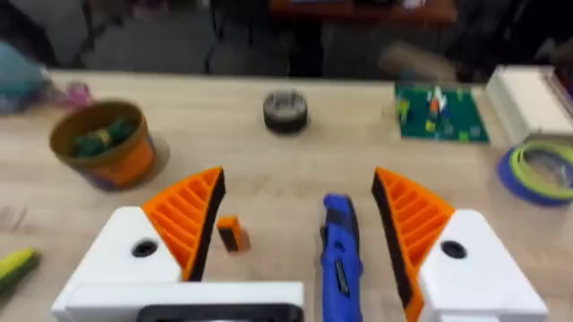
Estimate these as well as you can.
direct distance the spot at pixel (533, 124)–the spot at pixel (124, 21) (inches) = 107.9
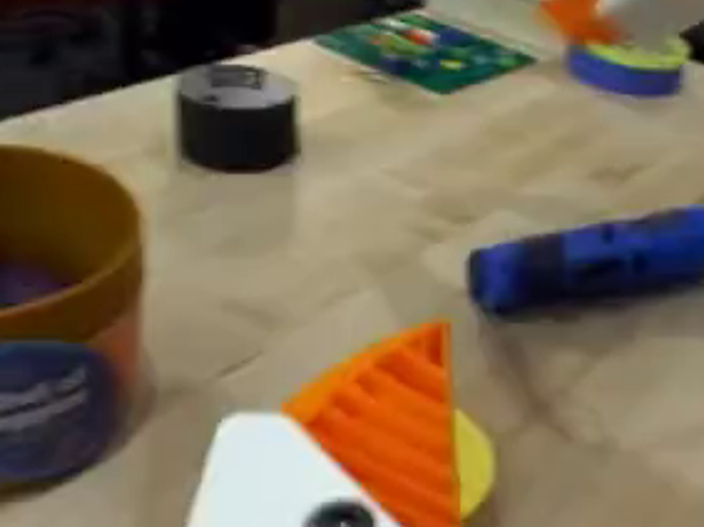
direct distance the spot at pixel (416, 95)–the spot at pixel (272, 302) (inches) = 13.9
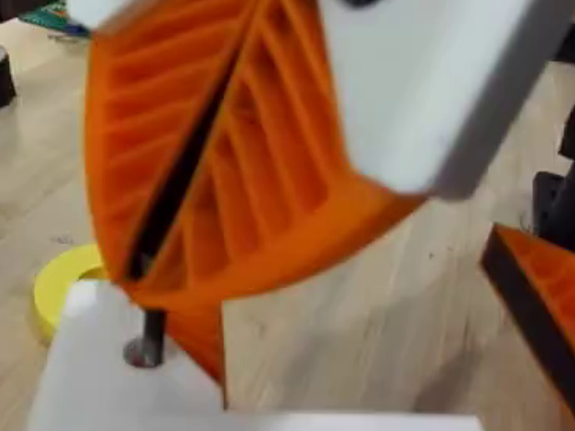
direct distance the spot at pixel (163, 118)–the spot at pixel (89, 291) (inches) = 1.8
